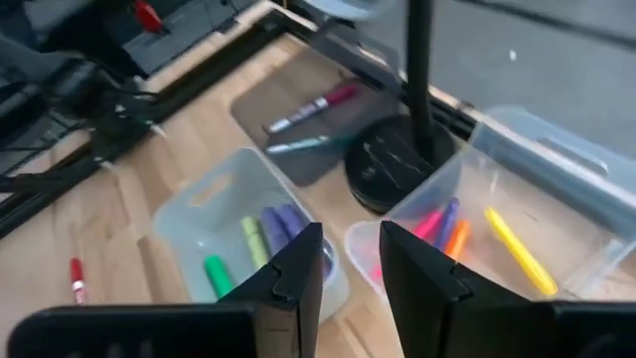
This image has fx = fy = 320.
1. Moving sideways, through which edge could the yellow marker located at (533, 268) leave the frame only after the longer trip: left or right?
left
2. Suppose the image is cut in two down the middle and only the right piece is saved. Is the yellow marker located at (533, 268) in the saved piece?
yes
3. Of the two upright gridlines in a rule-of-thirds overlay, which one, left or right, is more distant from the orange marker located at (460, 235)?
left
